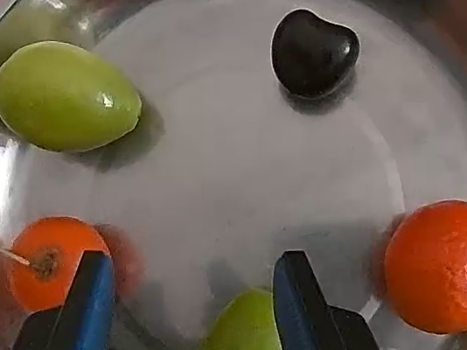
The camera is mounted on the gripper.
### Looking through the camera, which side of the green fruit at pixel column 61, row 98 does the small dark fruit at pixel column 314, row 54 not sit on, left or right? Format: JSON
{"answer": "left"}

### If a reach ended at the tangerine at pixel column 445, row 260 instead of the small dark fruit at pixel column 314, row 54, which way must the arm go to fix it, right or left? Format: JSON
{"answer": "left"}

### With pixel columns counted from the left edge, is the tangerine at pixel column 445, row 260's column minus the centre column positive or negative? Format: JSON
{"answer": "positive"}

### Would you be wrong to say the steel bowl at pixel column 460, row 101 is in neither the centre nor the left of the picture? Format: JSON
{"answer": "no"}

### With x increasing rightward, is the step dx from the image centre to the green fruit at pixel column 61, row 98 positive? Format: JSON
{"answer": "no"}

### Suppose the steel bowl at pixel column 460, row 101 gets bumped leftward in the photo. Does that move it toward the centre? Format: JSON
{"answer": "yes"}

